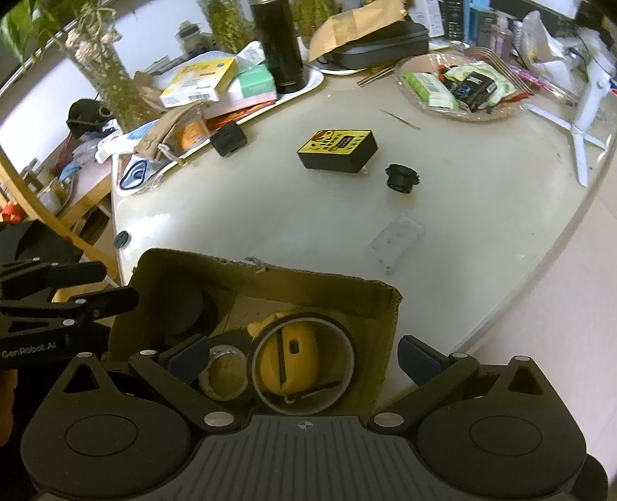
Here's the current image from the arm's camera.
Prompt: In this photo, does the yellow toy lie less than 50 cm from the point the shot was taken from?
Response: yes

